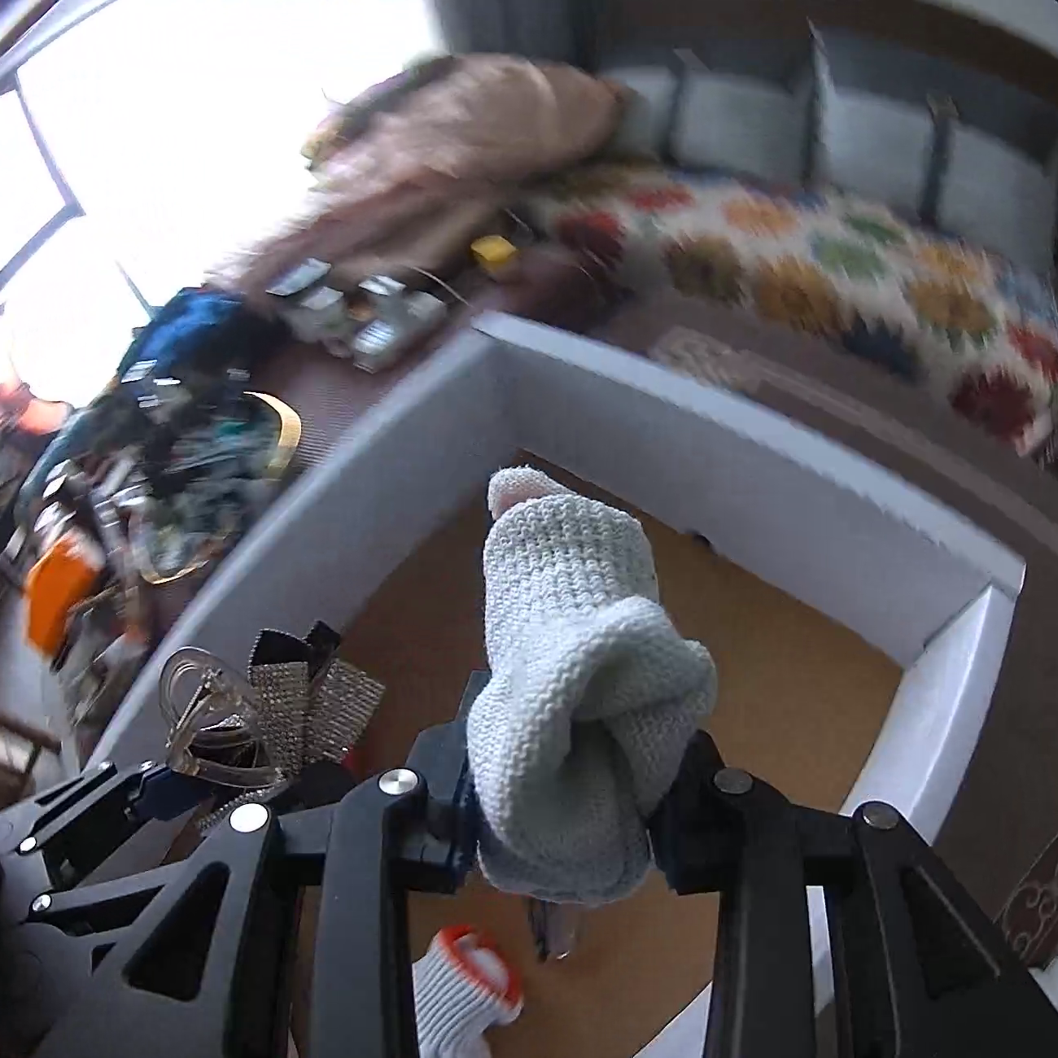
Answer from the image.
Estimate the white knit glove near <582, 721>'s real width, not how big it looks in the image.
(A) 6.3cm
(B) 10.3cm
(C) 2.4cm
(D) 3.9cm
D
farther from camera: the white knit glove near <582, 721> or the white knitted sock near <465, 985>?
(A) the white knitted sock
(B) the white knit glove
A
